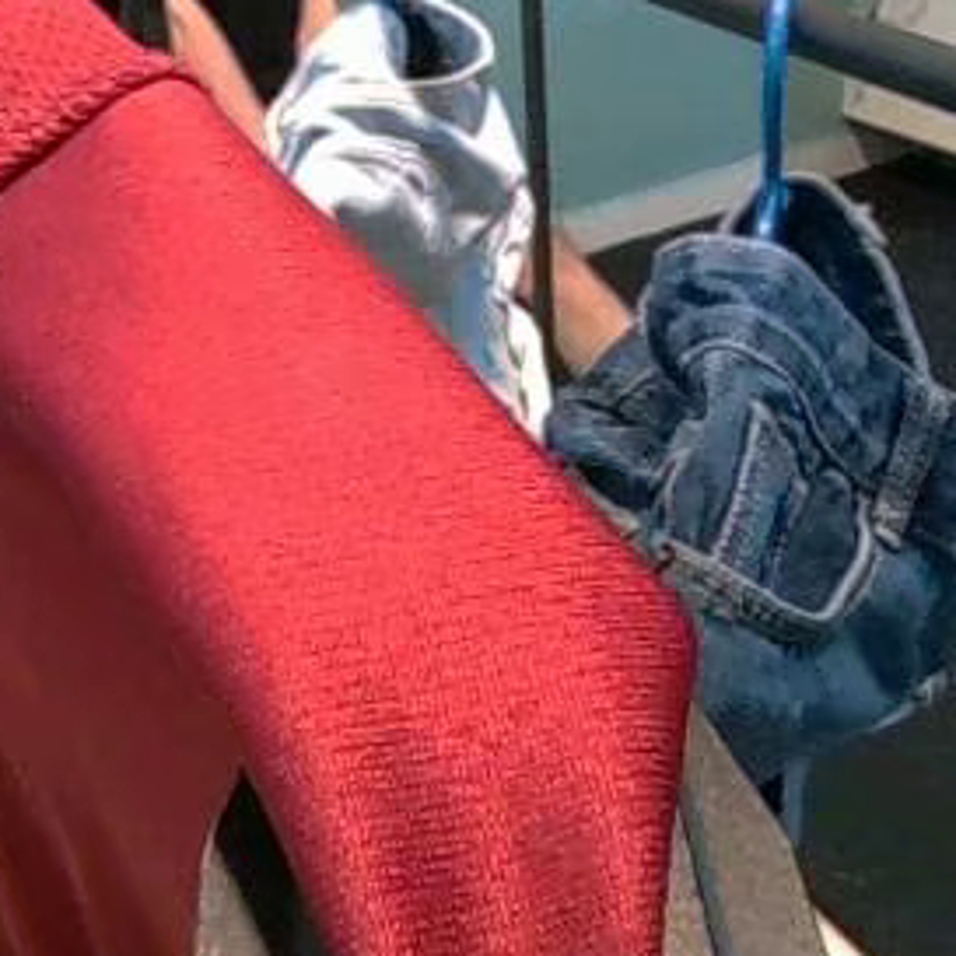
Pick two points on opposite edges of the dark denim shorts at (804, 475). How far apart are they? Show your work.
True span ≈ 16.6 cm
Edge pixels: (656, 261), (947, 682)
Apparent span = √((947 − 656)² + (682 − 261)²) = 512 px
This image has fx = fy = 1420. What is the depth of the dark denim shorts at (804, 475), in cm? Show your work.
Distance = focal length × true span / apparent span = 1420 × 16.6 / 512 = 46.0 cm
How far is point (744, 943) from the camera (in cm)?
6.7
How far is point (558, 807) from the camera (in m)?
0.069
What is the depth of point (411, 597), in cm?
7.5
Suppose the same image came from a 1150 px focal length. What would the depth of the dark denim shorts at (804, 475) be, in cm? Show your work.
Distance = focal length × true span / apparent span = 1150 × 16.6 / 512 = 37.3 cm
